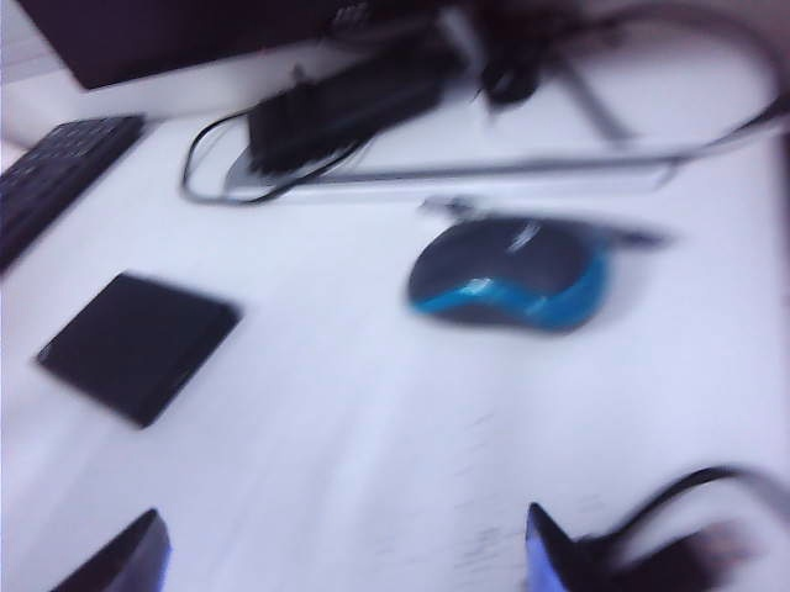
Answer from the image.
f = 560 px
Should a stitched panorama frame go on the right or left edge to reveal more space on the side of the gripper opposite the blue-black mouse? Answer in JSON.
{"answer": "left"}
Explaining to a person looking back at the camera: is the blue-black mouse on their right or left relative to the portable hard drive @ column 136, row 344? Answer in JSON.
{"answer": "left"}
